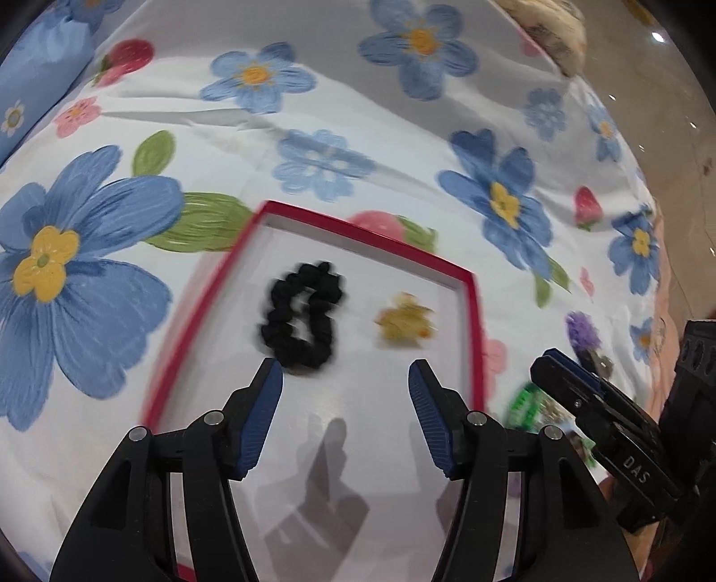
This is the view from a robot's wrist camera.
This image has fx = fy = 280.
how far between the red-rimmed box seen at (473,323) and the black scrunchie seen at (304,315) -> 0.15 meters
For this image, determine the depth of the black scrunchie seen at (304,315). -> 0.19 meters
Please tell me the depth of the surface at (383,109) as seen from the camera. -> 0.32 meters
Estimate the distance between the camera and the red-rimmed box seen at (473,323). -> 0.23 meters
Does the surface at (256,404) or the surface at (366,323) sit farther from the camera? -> the surface at (366,323)
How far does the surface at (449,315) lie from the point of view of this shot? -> 0.25 meters
